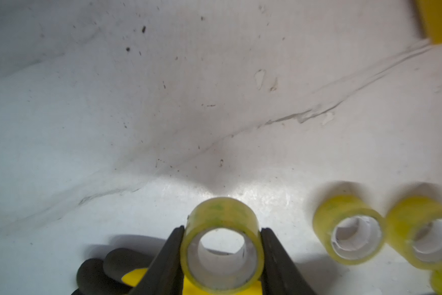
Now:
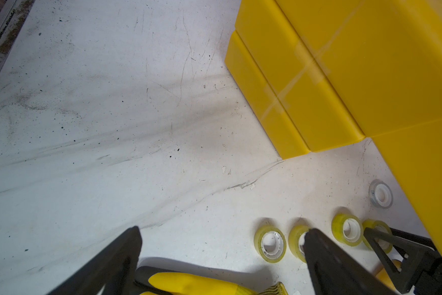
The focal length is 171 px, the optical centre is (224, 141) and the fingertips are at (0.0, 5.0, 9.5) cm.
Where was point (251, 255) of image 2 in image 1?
[305, 240]
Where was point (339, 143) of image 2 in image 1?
out of view
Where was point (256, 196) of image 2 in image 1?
[331, 141]
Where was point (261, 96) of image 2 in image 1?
out of view
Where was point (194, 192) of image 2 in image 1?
[192, 132]
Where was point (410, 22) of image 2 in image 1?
out of view
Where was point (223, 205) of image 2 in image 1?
[255, 157]
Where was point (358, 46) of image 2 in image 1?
out of view
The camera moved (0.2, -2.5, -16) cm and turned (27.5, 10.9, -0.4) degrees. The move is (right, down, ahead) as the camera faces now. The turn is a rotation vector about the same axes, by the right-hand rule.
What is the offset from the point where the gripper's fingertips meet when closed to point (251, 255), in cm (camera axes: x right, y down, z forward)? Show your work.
Same point in image 1: (305, 240)
Lens distortion: small
Corrected for the turn = (305, 240) rotated by (-27.5, -10.9, 0.4) degrees = (299, 388)
Parallax in y = 388 - 255 = 133 px
Pixels from centre = 388 - 141 = 247 px
Depth = (focal length · move down - pixels from centre · move ahead) / parallax = (171 · (-2.5) - 247 · (-16)) / 133 = (-427.5 - (-3952)) / 133 = 3524.5 / 133 = 26.5 cm
Right of the camera ≈ 4.2 cm
Down from the camera ≈ 16.5 cm
Offset = (right, down, depth) - fingertips = (4.2, 16.5, 26.5) - (0.0, 5.0, 9.5) = (4.2, 11.5, 17.0) cm
Between the fingers? no
